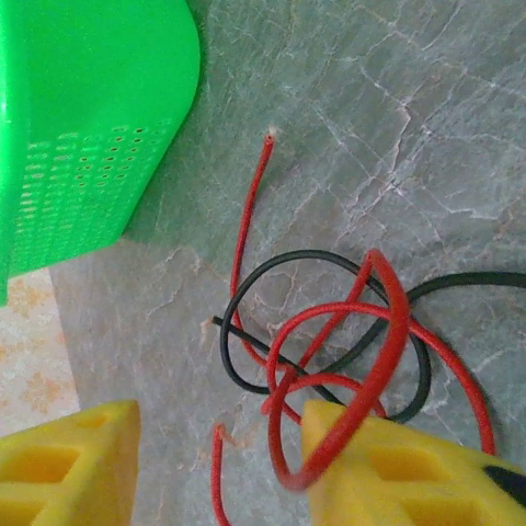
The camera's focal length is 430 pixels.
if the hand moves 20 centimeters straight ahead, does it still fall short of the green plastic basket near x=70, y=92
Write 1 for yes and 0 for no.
0
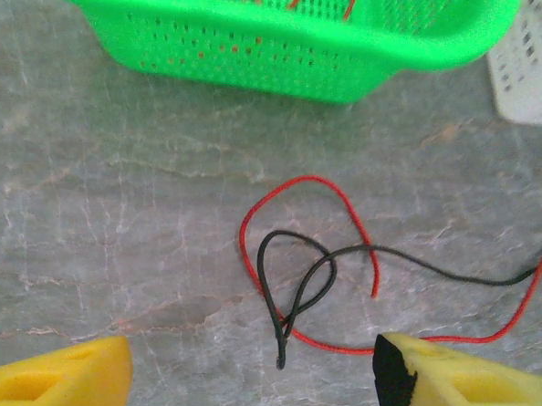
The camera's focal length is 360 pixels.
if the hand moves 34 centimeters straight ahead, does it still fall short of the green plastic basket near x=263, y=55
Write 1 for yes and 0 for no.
0
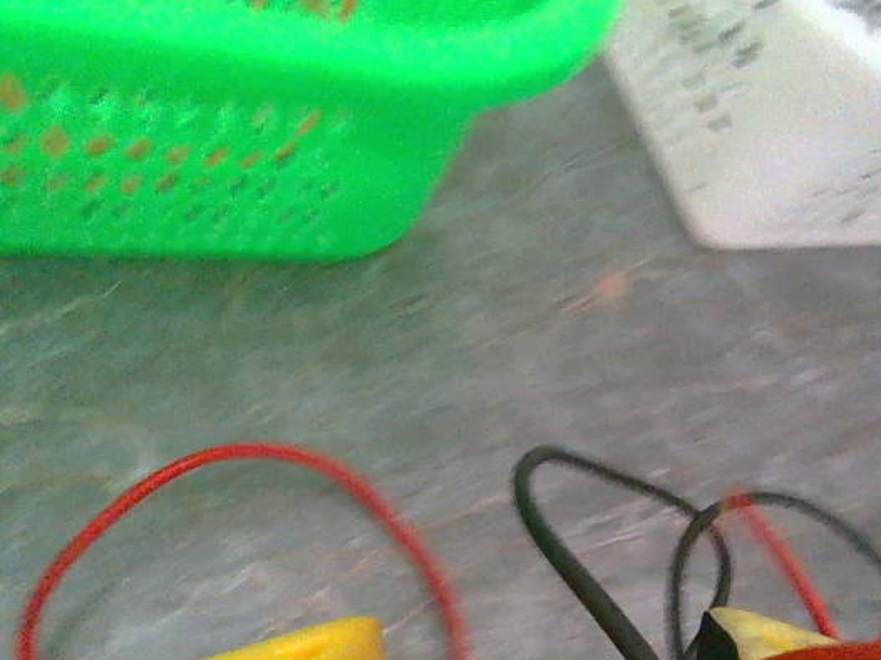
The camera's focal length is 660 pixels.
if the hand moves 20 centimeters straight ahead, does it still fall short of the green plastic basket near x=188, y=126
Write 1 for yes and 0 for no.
0
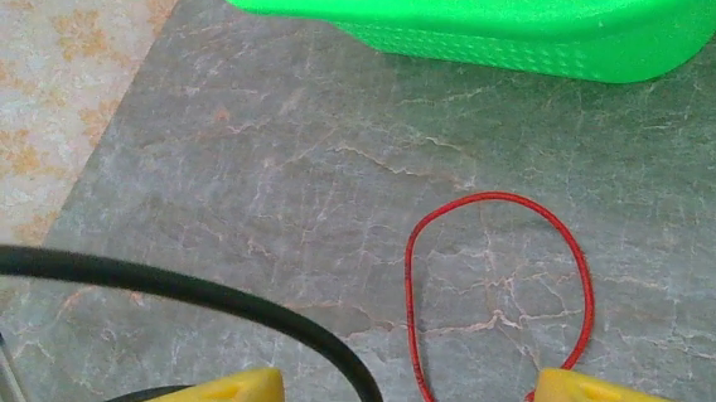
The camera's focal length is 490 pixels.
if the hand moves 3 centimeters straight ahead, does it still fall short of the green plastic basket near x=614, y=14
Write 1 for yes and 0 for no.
1
